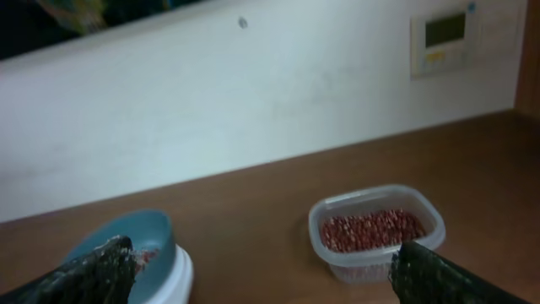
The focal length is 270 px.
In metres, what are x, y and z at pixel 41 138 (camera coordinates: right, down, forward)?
(-0.565, -0.032, 0.678)

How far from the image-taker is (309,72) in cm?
61.5

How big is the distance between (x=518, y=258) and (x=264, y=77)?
1.715 feet

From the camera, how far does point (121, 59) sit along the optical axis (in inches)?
23.54

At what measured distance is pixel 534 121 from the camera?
59.1 centimetres

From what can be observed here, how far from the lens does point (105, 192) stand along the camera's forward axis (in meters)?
0.753

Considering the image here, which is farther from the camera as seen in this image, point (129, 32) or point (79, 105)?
point (79, 105)

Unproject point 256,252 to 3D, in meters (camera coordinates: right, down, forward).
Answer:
(-0.019, 0.167, 0.457)

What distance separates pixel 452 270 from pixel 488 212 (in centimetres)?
45.3

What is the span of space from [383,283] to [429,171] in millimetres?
273

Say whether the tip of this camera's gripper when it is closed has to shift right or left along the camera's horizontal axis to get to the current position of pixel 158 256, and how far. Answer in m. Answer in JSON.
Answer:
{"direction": "left", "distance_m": 0.142}

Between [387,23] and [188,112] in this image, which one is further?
[188,112]

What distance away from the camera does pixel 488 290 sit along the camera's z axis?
0.201ft

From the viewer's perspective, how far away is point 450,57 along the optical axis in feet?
1.943

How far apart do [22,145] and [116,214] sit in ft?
0.985

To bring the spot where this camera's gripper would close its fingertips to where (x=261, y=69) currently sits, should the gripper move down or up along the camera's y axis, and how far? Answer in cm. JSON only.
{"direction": "up", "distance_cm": 21.8}

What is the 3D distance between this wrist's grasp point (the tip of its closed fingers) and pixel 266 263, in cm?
36.6

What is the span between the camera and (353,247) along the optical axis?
366mm

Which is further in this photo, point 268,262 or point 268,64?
point 268,64

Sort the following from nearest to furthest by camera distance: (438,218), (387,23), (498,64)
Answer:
(438,218), (387,23), (498,64)

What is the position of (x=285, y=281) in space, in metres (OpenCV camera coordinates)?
(0.026, 0.188, 0.395)

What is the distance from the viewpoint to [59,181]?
0.735 metres

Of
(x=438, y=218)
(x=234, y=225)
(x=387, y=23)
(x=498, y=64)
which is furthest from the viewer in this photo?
(x=498, y=64)

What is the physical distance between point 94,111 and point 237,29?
393 millimetres

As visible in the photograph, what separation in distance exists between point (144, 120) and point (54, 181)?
1.085ft

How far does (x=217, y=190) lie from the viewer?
65.7cm

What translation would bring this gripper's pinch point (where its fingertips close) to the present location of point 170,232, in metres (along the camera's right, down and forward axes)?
(-0.140, 0.081, 0.296)
